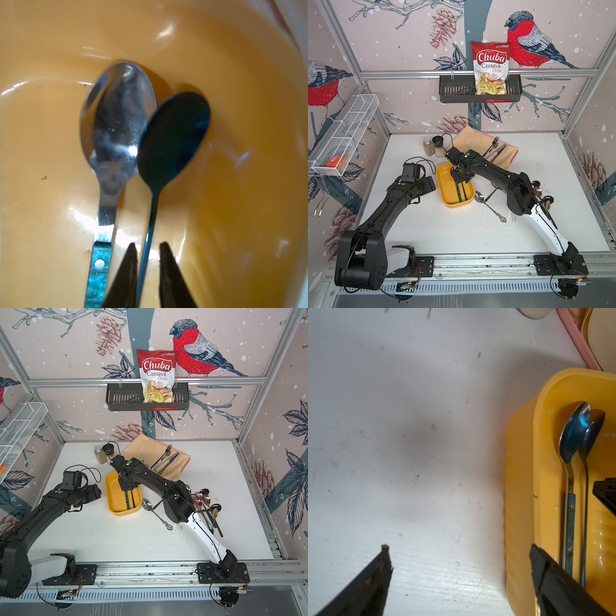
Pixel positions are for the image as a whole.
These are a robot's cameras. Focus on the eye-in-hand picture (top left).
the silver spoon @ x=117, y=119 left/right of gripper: Left
